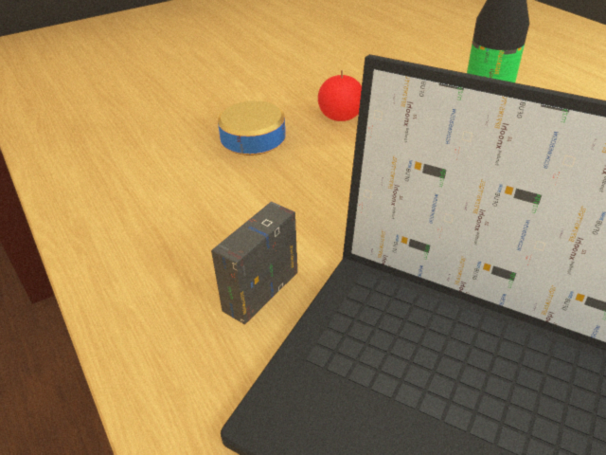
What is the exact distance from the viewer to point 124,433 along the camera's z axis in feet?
1.35

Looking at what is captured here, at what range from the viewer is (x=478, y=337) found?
455 mm

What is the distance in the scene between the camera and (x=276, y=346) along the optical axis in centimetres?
46.9

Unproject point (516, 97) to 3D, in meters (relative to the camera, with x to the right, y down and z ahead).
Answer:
(0.150, -0.091, 0.389)

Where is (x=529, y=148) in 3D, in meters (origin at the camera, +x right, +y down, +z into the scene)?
(0.164, -0.057, 0.400)

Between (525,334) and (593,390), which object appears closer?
(593,390)

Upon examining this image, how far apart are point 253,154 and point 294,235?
222mm

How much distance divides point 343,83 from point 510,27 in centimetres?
20.7

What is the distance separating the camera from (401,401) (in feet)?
1.35

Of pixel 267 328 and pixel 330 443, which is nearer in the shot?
pixel 330 443

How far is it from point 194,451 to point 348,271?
0.682 ft

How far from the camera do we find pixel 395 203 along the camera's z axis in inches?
18.74

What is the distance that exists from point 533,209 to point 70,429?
1382 millimetres

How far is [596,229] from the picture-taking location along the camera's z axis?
0.40 meters

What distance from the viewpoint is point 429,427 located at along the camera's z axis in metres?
0.40

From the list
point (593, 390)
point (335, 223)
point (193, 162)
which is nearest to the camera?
point (593, 390)

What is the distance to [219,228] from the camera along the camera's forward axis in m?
0.59
